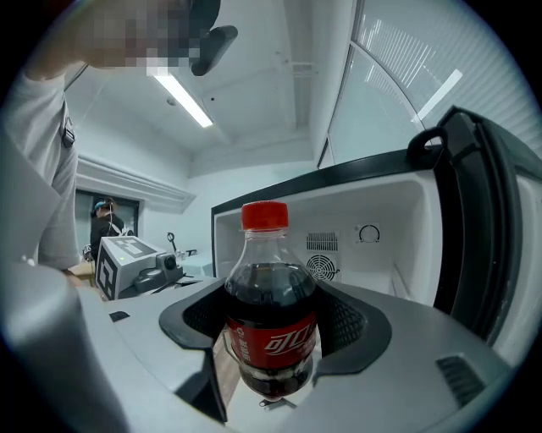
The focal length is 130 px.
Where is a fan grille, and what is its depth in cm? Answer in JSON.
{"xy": [322, 267], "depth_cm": 30.4}
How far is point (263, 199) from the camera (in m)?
0.18
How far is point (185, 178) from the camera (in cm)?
258.2
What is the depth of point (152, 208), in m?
1.92
